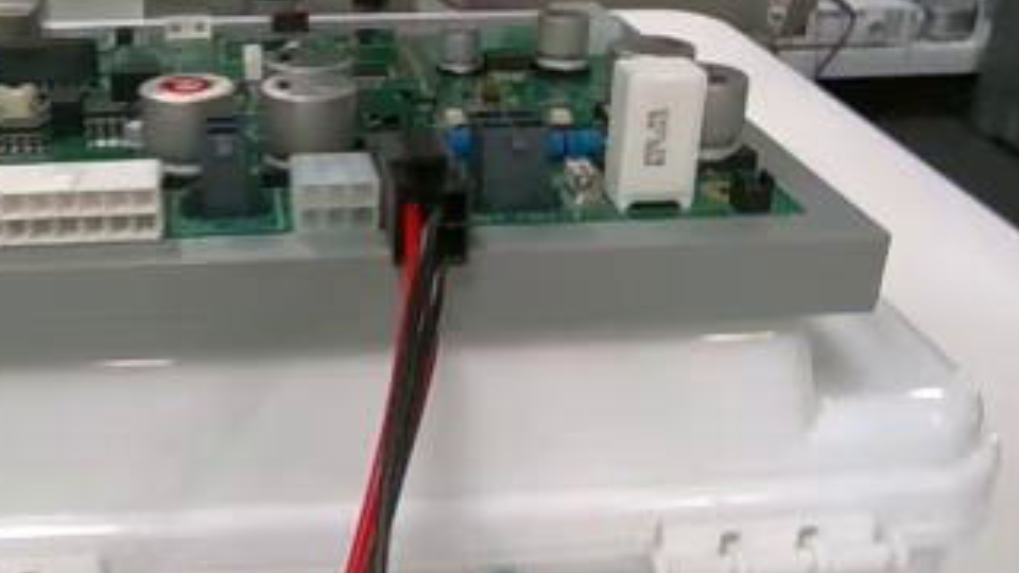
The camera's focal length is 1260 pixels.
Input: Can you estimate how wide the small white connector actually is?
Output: 1.6 centimetres.
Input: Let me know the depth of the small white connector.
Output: 21.8 centimetres.
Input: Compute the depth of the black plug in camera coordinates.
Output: 21.2 centimetres.
